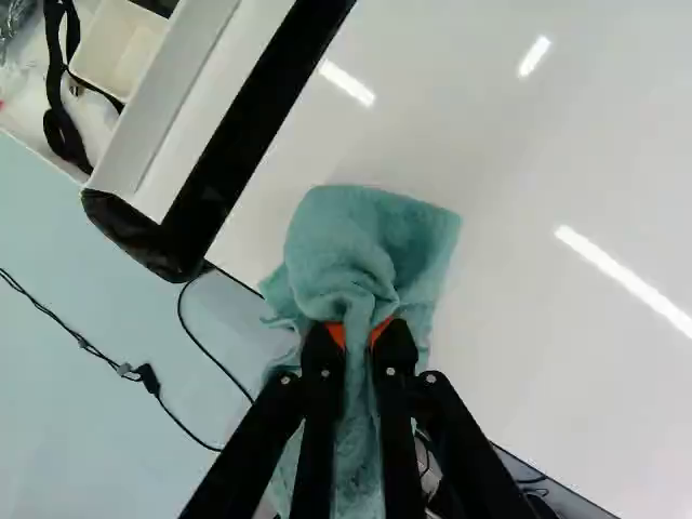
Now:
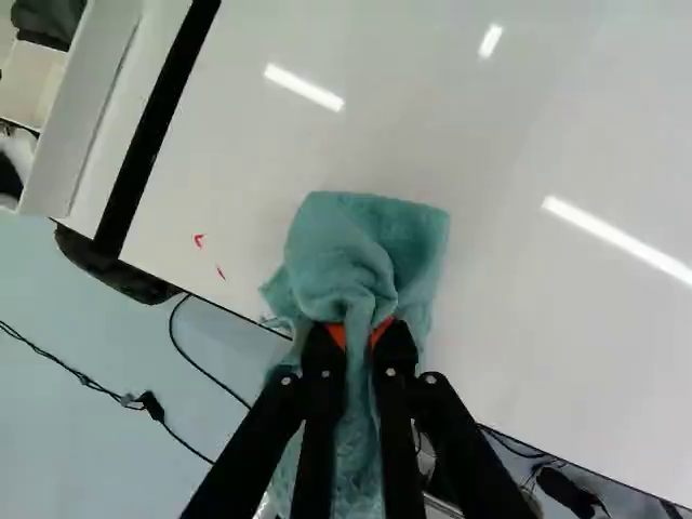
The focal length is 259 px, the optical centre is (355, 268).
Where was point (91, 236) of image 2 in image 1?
[157, 218]
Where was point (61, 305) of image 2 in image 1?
[69, 265]
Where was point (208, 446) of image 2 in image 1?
[200, 426]
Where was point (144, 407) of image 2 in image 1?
[140, 378]
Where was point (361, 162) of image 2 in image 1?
[482, 196]
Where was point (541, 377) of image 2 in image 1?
[621, 438]
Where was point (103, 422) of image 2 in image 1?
[96, 388]
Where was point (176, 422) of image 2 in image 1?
[171, 398]
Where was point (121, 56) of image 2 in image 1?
[217, 32]
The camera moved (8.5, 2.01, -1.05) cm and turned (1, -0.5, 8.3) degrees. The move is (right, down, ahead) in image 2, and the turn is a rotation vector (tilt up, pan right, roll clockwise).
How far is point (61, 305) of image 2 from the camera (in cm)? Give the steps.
Same point in image 1: (69, 265)
Lens distortion: too large to triangulate
Depth ≈ 107.9 cm
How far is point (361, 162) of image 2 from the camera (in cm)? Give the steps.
Same point in image 1: (482, 196)
Lens distortion: small
With the camera's turn undone = (482, 196) rotated by (-1, 0.5, -8.3) degrees = (473, 183)
Shift in x = 473 - 361 = 112 px
Pixels from centre = 473 - 355 = 118 px
Depth = (focal length × move right - pixels from centre × move ahead) / shift = (259 × 8.5 - 118 × (-1.05)) / 112 = (2201.5 - (-123.9)) / 112 = 2325.4 / 112 = 20.8 cm
